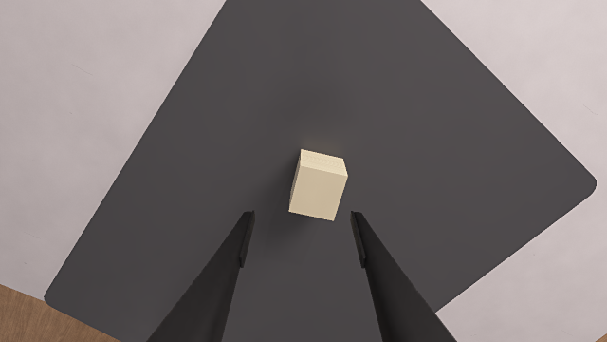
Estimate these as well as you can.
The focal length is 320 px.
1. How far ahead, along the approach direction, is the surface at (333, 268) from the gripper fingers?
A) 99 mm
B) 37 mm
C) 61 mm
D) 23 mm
A)
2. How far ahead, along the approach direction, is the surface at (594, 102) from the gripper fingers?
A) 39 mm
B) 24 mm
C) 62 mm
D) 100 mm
D)
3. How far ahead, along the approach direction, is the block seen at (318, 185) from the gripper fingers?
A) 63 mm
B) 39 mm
A)
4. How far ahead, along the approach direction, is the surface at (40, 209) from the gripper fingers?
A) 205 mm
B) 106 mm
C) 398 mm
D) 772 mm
B)
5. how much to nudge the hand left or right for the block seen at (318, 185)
12 mm to the right
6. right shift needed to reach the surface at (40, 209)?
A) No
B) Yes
A)
